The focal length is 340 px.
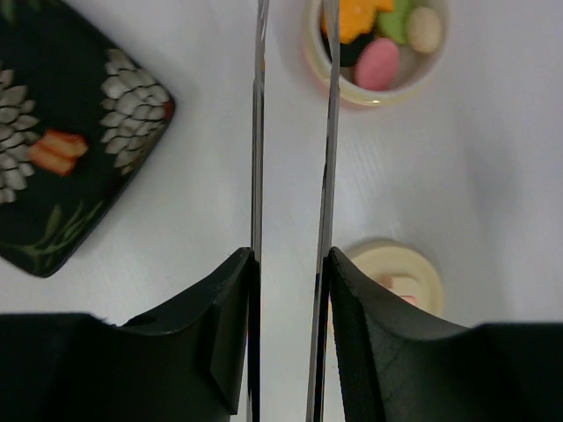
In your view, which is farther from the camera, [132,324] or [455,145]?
[455,145]

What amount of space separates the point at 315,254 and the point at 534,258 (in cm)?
22.9

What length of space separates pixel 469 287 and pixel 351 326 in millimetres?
312

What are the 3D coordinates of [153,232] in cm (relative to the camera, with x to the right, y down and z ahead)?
(-12.0, 1.9, 30.9)

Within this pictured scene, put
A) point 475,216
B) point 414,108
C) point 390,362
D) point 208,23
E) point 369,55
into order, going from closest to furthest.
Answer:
point 390,362 < point 369,55 < point 208,23 < point 414,108 < point 475,216

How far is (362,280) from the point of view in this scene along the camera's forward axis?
106 mm

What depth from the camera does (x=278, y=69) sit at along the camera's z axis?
300 mm

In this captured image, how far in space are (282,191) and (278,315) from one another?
120 mm

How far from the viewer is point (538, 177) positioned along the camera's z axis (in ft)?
1.107

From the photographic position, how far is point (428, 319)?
2.97 inches

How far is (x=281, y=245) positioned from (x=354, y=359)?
23.7 centimetres

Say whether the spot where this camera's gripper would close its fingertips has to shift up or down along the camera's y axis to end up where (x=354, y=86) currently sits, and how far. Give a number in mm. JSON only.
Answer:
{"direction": "up", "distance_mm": 113}

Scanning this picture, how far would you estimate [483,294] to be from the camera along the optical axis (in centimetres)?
35.0

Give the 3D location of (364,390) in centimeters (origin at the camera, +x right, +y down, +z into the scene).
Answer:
(1.7, 3.9, 7.5)

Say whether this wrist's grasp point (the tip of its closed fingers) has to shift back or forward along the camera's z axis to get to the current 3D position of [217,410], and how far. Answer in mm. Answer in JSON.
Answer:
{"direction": "back", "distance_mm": 67}

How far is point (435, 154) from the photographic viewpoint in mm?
324

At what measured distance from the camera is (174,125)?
298 mm

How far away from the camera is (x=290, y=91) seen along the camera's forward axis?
30.3 cm

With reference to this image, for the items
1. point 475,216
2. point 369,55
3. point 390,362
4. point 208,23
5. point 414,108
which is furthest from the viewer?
point 475,216

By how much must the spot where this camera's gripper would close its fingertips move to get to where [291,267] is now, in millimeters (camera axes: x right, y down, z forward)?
(4, 34, 177)

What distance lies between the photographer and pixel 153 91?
0.885 feet

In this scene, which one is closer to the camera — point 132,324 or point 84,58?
point 132,324

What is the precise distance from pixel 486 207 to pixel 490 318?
11.8 cm

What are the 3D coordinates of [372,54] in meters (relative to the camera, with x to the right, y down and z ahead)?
(0.066, -0.120, 0.261)

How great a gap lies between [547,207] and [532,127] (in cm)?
8.3

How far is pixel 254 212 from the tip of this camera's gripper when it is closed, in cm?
16.8
